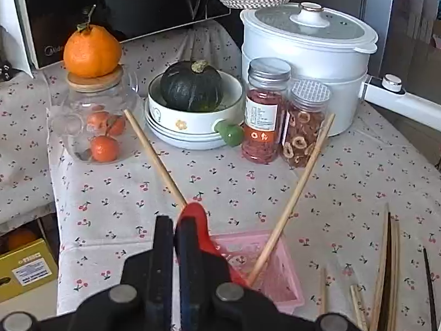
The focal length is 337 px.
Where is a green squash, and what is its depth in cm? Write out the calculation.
Location: (193, 104)
Edges: (160, 86), (222, 86)
Apparent size = 222 − 160 = 62 px
Real size ≈ 9.5 cm
Distance from the camera = focal length × real size ÷ apparent size = 337 × 9.5 ÷ 62 = 51.6 cm
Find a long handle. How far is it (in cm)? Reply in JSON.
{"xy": [417, 110], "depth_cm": 43.1}
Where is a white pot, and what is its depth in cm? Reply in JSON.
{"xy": [308, 55], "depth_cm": 43.4}
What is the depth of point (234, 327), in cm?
7.3
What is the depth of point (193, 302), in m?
0.077
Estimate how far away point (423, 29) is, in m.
0.905
